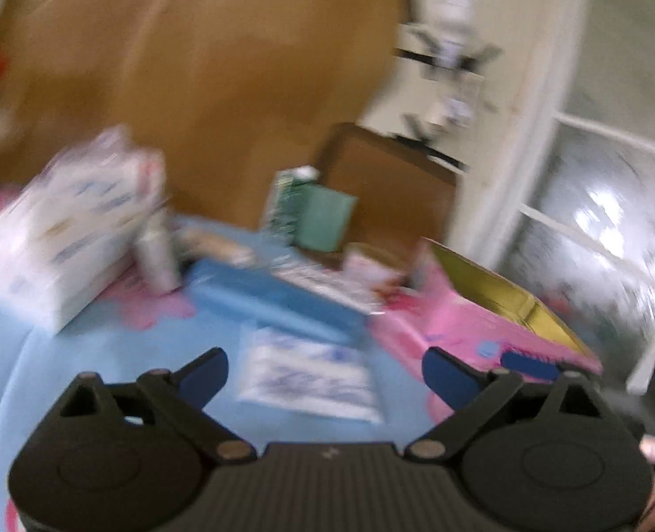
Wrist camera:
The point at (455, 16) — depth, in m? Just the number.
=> 0.425
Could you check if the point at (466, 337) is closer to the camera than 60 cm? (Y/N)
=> Y
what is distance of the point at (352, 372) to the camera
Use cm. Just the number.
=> 24.3
